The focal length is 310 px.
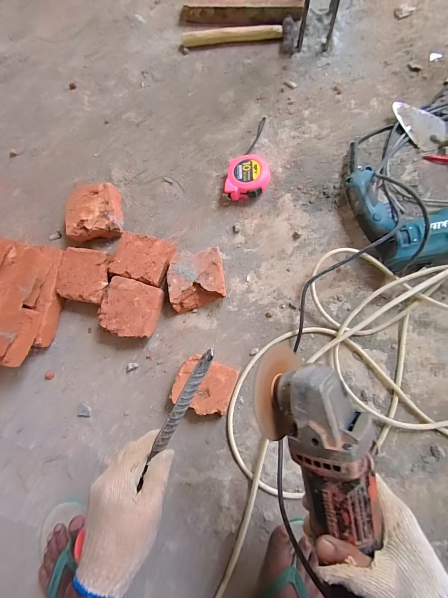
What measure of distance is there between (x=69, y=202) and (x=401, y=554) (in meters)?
0.708

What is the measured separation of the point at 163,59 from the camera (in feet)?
2.315

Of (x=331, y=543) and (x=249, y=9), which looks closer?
(x=331, y=543)

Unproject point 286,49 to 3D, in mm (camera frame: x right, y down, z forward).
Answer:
(137, -549, 674)

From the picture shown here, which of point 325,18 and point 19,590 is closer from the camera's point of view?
point 19,590

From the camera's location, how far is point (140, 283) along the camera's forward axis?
574 mm

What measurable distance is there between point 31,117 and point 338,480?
89.6 centimetres

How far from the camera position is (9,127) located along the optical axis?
2.280 ft

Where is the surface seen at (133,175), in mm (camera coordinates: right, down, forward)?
(-198, -270, 669)

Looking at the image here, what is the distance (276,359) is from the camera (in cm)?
30.1

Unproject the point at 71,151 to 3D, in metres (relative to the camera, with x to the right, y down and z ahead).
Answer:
(-0.343, -0.330, 0.687)

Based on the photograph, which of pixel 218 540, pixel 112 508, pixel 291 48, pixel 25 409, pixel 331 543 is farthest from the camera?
pixel 291 48

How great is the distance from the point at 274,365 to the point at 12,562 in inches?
24.17

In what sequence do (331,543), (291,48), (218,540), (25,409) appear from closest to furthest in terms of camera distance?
(331,543), (218,540), (25,409), (291,48)

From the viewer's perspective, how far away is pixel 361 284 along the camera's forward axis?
0.589 metres

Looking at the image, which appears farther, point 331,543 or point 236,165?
point 236,165

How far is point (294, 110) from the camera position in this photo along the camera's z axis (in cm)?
66.1

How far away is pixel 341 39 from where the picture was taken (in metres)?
0.674

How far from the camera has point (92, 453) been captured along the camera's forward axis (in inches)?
22.28

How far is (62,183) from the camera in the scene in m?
0.675

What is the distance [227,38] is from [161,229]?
459 millimetres

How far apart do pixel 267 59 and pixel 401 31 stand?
0.954 feet

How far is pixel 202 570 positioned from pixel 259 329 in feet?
1.352
